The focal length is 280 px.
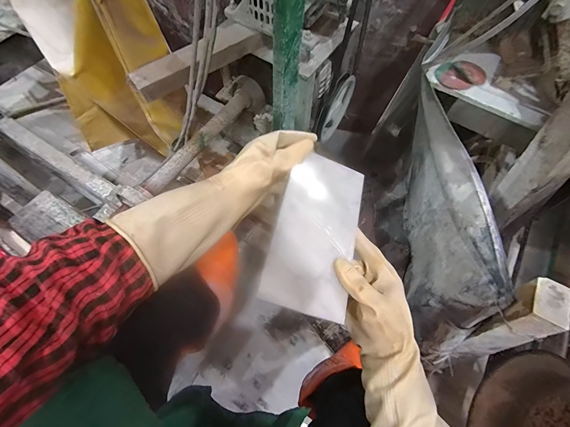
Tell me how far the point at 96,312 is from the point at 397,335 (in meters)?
0.283

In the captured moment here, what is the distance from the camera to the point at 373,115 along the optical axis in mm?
1353

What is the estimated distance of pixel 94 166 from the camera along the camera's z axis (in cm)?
135.8

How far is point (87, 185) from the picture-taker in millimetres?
793

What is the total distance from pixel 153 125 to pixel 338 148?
3.429 ft

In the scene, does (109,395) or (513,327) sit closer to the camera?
(109,395)

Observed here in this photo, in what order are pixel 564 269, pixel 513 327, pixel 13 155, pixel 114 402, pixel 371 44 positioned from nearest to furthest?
pixel 114 402 < pixel 513 327 < pixel 564 269 < pixel 371 44 < pixel 13 155

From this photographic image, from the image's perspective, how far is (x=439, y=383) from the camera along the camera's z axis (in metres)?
1.053

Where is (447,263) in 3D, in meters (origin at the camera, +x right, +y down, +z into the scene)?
(0.416, 0.129, 0.710)

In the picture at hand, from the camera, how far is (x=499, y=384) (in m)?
0.579

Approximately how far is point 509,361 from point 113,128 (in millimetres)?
1369

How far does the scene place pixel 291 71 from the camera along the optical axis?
1.448ft

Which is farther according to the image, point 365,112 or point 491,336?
point 365,112

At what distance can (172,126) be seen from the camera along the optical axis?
2.579ft

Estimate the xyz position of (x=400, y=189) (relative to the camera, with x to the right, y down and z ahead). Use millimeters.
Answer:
(521, -107, 1254)

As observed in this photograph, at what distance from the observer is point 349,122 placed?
1.381m

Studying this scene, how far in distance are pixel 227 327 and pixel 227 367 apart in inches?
5.46

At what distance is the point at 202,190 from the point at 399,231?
1.030m

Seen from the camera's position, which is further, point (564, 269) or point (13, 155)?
point (13, 155)

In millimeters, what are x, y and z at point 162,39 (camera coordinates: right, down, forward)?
(-273, -386, 615)

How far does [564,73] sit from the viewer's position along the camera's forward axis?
0.584m

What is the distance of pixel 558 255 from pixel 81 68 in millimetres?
1303

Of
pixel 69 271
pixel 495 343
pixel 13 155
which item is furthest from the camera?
pixel 13 155
